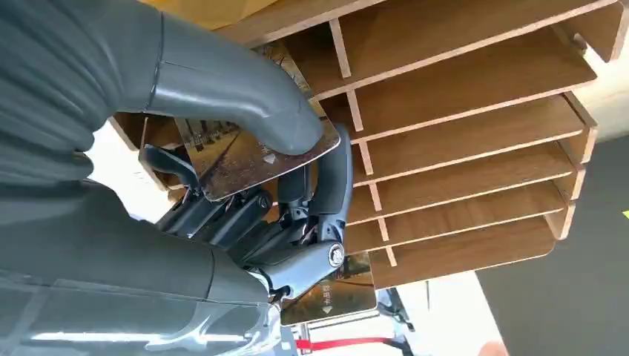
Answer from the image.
- Would pixel (x=590, y=182) be farther from the viewpoint than pixel (x=584, y=315)?
= yes
- Between pixel (x=454, y=174) and pixel (x=558, y=308), what's the distance in cm? Number only.
= 17.7
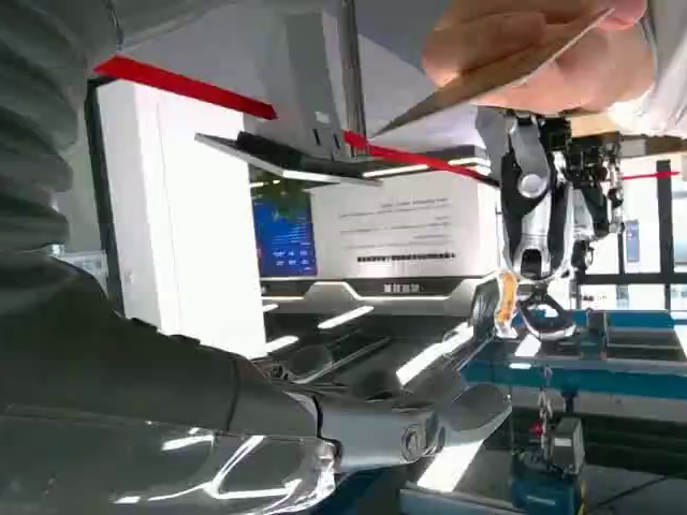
- Would pixel (x=432, y=269) be farther from the viewpoint than pixel (x=161, y=150)?
= yes
- Between pixel (x=472, y=367) and pixel (x=442, y=260), what's the distance in cm? Number only.
= 261.8
